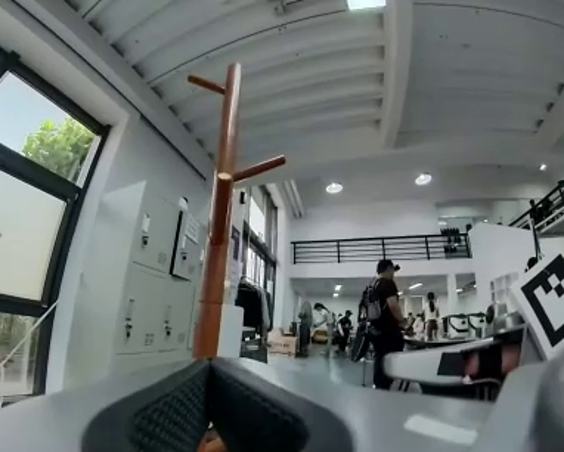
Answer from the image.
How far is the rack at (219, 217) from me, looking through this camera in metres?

0.26 metres

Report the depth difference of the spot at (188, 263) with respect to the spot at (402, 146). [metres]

-0.82 metres

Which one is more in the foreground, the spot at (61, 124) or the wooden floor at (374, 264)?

Not in the image

